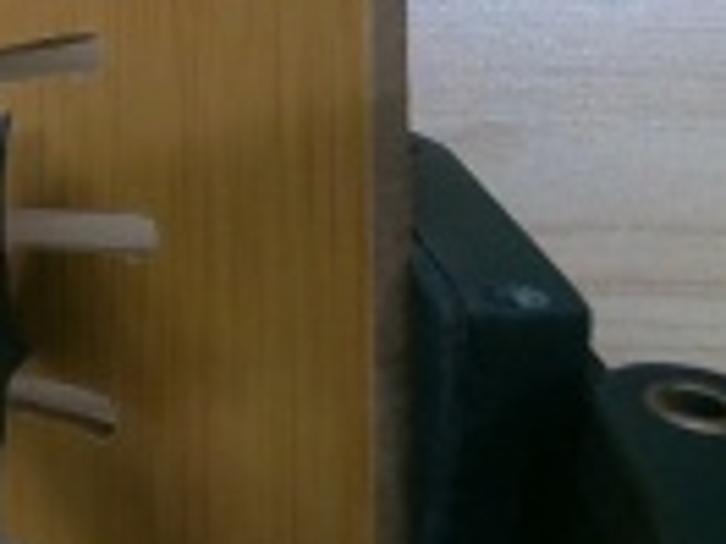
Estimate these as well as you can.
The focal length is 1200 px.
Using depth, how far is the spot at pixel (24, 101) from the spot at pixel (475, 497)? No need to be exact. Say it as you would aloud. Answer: Five centimetres.
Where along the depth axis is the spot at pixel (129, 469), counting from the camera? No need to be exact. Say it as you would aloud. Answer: Nine centimetres.
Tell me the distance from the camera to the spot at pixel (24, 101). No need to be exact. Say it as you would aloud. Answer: Ten centimetres.
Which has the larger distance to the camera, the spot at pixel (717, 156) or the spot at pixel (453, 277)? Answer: The spot at pixel (717, 156).
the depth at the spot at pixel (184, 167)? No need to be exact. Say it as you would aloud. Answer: Eight centimetres.
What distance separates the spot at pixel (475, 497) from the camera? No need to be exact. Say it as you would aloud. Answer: Eight centimetres.
